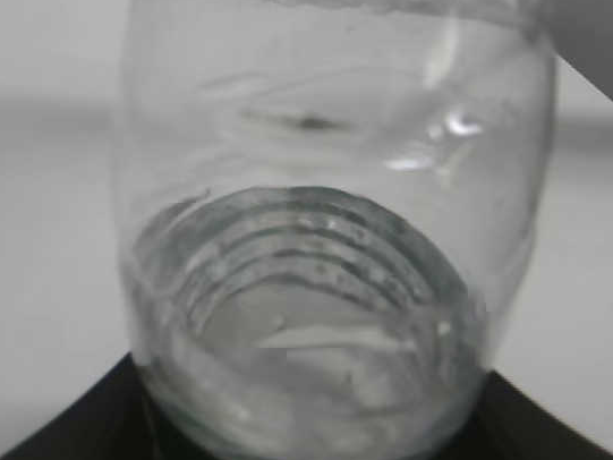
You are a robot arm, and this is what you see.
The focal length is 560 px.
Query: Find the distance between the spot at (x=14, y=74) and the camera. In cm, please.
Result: 33.7cm.
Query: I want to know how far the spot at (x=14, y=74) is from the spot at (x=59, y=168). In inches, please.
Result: 5.1in.
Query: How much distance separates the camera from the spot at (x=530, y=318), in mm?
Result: 199mm.
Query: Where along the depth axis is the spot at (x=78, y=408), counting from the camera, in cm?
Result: 8.6cm.
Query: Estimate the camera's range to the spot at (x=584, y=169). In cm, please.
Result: 29.9cm.
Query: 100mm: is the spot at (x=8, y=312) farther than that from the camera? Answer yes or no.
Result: Yes.
